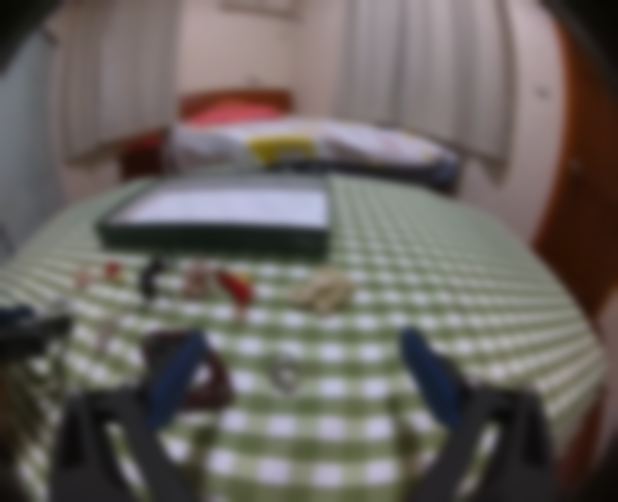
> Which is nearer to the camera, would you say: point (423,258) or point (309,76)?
point (423,258)
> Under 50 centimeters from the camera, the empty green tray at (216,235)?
Yes
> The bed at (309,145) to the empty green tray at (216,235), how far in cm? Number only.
56.7
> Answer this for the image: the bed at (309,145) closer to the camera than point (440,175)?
Yes
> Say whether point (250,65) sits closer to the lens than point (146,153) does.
No
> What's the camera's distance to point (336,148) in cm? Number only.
74.2
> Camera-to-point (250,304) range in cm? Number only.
19.2
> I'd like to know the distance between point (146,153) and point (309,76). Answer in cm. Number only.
195.3
